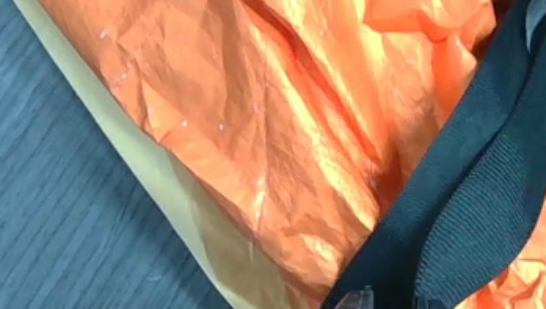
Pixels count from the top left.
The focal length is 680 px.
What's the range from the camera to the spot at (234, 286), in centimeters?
I'd say 17.5 centimeters.
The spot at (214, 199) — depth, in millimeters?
155 millimeters.
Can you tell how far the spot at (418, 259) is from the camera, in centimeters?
Roughly 14.6 centimeters.
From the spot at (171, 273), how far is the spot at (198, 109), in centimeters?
I'd say 5.7 centimeters.
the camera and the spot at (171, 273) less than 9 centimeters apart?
No.
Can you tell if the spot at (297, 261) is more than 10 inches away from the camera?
No.
